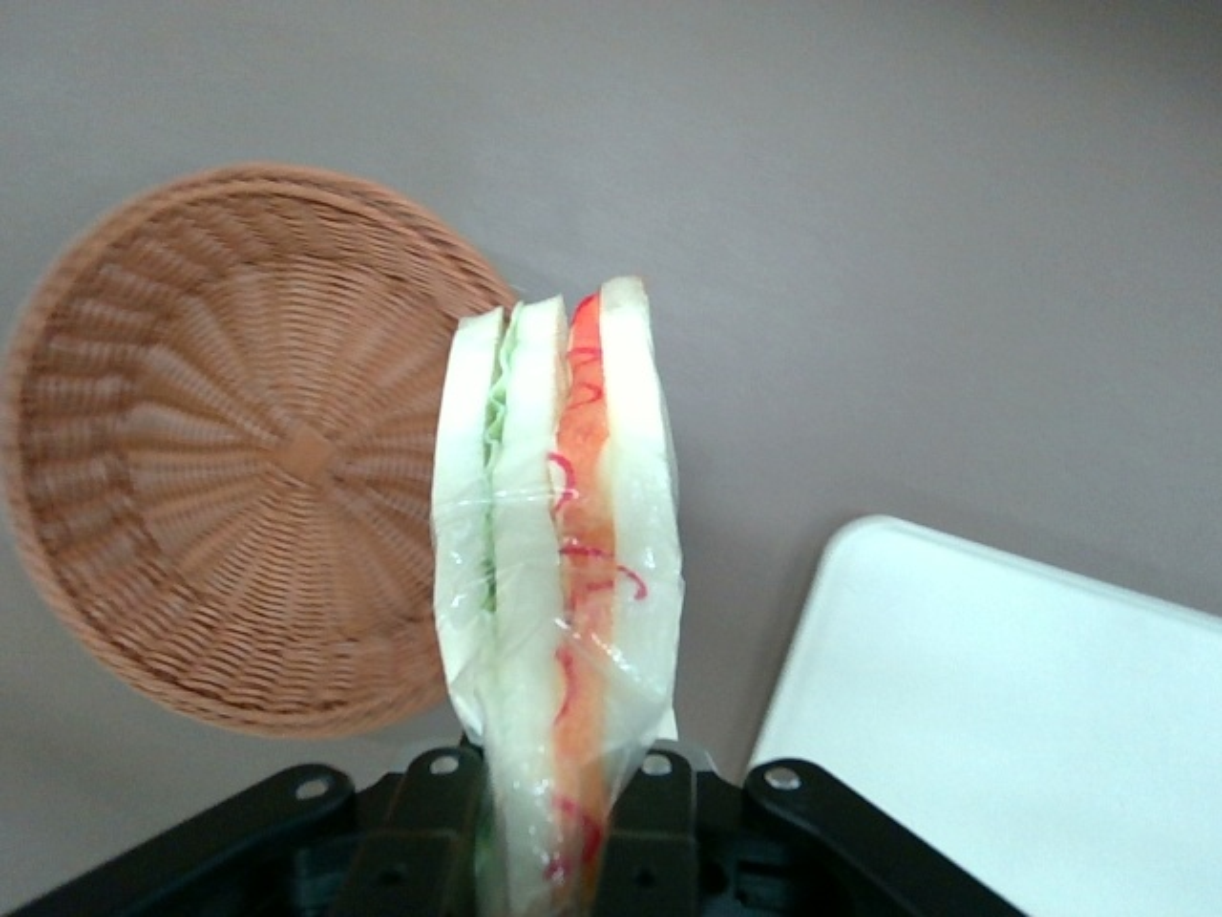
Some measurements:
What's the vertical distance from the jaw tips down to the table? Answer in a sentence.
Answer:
The tips are 27.2 cm up.
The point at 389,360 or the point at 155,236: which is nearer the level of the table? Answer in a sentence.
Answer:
The point at 389,360 is lower.
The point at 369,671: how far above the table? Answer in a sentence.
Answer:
Its height is 3.3 cm.
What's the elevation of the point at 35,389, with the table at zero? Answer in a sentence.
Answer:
Its height is 4.7 cm.
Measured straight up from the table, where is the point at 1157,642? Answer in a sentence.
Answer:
Its height is 0.0 cm.
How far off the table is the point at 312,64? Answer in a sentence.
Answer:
Its height is 0.0 cm.
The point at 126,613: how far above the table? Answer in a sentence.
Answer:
Its height is 3.8 cm.
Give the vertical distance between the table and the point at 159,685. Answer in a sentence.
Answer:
It's 5.4 cm up.
